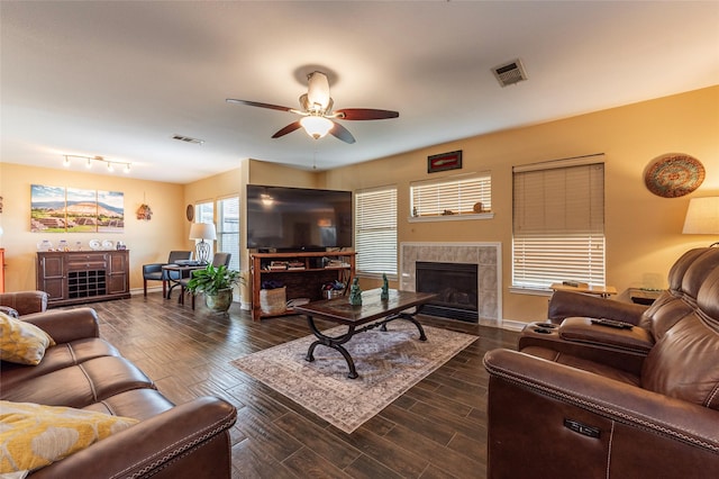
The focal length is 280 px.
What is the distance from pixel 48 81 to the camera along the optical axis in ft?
7.81

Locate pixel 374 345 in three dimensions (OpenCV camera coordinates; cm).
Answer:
(16, 112, 300)

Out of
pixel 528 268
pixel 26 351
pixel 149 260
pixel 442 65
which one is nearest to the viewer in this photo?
pixel 26 351

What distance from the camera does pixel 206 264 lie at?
5.73 m

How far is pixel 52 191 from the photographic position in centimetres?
530

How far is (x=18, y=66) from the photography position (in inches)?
85.6

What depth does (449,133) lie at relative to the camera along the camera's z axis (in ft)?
12.0

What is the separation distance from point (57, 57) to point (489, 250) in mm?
4522

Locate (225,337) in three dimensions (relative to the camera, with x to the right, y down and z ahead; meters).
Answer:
(-1.59, 1.17, 3.38)

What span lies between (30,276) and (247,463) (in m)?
6.46

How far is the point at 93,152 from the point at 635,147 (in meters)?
7.03

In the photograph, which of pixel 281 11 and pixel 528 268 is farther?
pixel 528 268

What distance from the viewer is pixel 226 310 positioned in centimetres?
453

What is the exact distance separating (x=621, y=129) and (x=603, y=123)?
18cm

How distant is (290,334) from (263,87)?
2.68 meters

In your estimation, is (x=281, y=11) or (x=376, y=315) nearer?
(x=281, y=11)

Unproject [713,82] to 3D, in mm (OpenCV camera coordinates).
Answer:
(3083, -1363, 2477)

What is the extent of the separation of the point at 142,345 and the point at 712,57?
5.74 metres

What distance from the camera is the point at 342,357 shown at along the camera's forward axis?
2758mm

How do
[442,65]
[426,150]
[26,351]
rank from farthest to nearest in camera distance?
[426,150]
[442,65]
[26,351]

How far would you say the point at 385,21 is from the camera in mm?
1770

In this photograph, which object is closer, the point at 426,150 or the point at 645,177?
the point at 645,177

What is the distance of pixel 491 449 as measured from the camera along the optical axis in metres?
1.17
